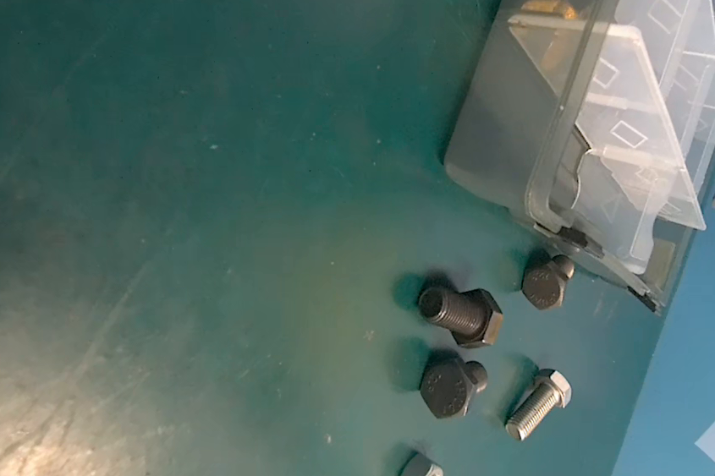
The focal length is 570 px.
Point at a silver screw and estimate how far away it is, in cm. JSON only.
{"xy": [548, 396], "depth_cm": 36.9}
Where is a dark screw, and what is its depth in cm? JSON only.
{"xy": [464, 312], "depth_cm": 24.7}
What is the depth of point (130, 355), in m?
0.140
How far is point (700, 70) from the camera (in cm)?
30.3
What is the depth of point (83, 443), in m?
0.136
